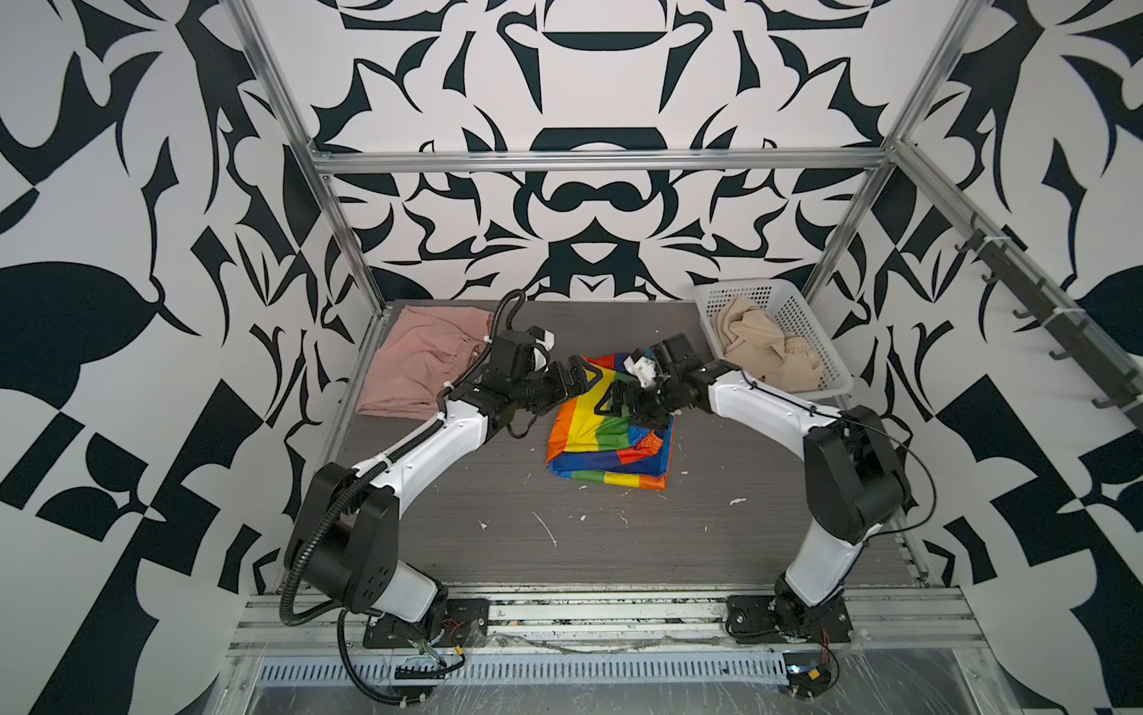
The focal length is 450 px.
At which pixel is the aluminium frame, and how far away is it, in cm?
(678, 624), 76.5 cm
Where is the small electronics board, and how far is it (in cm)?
(807, 676), 71.4 cm
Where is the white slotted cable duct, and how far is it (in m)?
(680, 670), 0.718 m
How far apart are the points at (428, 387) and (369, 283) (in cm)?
38.3
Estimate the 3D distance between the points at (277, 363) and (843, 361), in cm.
117.0
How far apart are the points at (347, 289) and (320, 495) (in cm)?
83.2
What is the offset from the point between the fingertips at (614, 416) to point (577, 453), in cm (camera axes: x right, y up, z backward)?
-7.4, -7.7, -0.6
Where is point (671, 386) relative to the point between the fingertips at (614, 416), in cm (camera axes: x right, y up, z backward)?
8.8, 7.0, 12.5
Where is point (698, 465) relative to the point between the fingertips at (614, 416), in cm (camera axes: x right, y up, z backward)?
17.8, -10.6, -2.8
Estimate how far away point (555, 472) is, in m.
0.925
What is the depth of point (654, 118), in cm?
91.1
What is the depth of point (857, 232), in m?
1.077
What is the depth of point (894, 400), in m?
0.952
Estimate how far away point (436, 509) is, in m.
0.895
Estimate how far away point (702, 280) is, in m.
1.228
